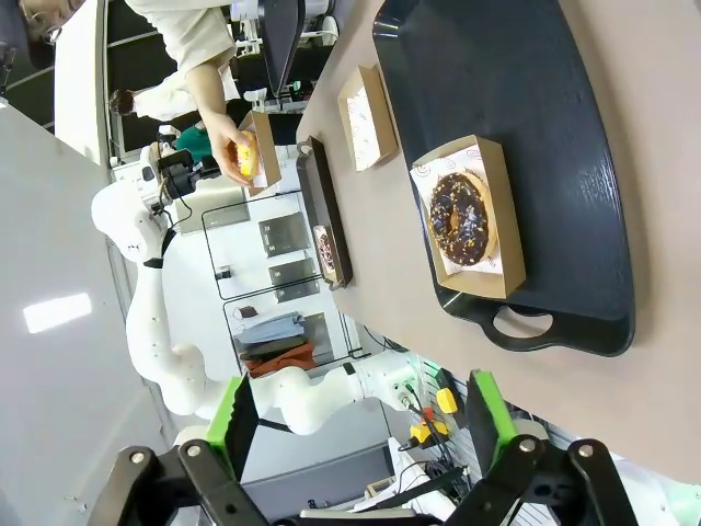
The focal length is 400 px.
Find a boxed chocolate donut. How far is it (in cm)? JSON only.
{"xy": [461, 178], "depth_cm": 34.8}
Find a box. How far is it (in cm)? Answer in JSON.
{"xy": [368, 128], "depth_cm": 58.0}
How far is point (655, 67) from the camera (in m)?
0.16
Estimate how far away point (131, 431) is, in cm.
305.3
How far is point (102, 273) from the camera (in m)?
3.42
